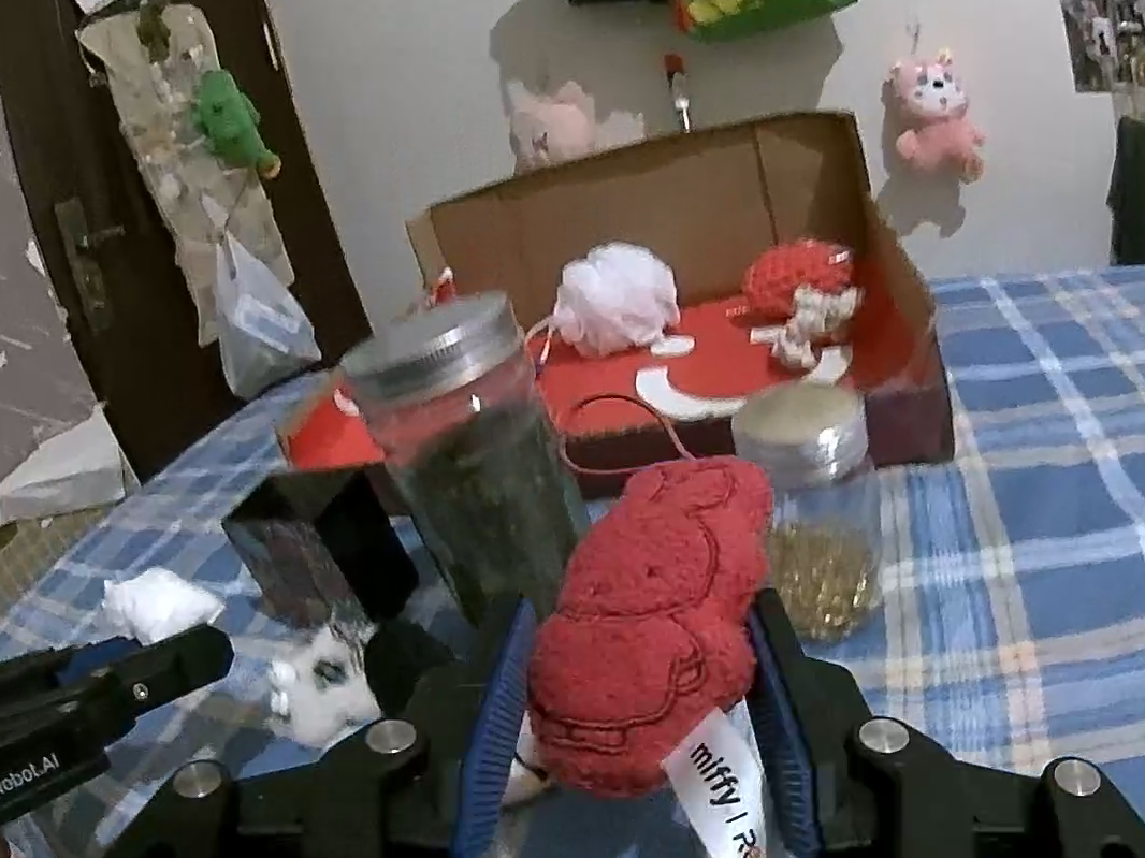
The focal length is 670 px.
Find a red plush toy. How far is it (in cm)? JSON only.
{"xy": [646, 644], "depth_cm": 10.0}
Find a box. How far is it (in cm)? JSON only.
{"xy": [705, 199], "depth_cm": 48.1}
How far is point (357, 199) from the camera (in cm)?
149.1
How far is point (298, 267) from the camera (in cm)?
140.5
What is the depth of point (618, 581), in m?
0.111
